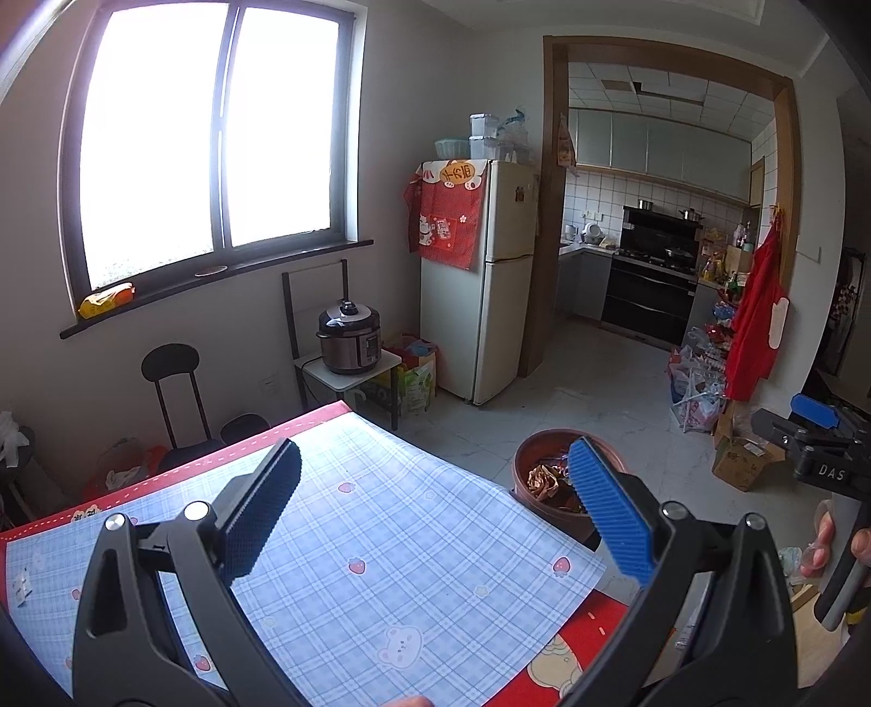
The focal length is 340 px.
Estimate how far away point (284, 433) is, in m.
0.661
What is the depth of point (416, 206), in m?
1.763
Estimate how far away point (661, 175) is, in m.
2.446
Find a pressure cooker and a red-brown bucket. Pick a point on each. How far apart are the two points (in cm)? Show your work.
Pressure cooker: pixel (349, 330), depth ~ 135.5 cm
Red-brown bucket: pixel (551, 442), depth ~ 74.0 cm
Offset in the image plane ~ 69.9 cm
Depth offset = 135.5 - 74.0 = 61.5 cm
Straight-line distance = sqrt(offset in the image plane**2 + depth offset**2) = sqrt(69.9**2 + 61.5**2) = 93.1 cm
